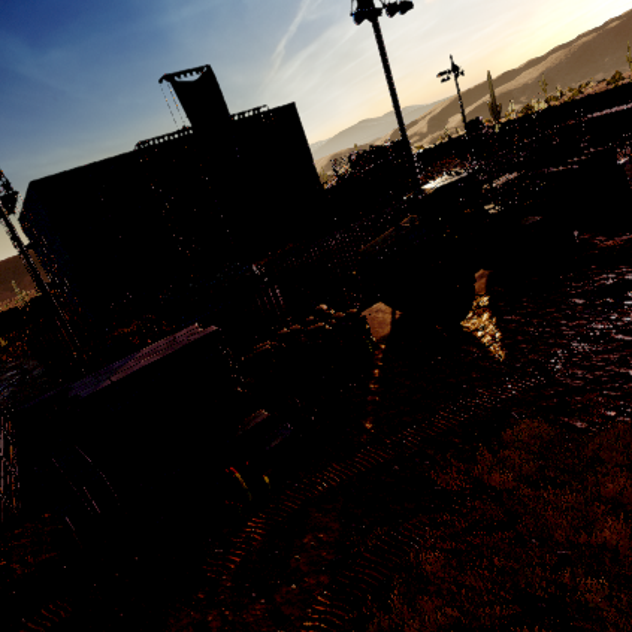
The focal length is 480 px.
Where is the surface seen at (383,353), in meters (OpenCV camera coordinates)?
(2.18, 1.26, 15.57)

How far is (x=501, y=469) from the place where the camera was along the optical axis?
8777 mm

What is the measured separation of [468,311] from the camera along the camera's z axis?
51.2 ft

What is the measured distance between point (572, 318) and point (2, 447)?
71.7 feet

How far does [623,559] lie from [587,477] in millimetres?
1590

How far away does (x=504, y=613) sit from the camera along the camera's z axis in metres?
6.36

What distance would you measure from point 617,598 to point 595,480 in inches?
81.9

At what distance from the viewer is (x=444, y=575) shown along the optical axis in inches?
281

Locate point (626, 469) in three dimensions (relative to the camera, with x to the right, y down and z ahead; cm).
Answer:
(518, 259, 798)

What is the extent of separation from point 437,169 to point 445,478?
60.0m

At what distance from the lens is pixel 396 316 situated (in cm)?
1835

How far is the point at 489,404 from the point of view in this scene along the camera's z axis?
11033 mm

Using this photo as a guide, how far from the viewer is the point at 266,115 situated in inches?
1750

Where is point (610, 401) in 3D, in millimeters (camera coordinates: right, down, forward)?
(5979, 1761, 9782)

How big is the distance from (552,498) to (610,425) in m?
2.05

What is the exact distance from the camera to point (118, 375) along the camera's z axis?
12.4 m

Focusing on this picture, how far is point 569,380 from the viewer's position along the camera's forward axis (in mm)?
10903

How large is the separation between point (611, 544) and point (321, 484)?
5322 millimetres
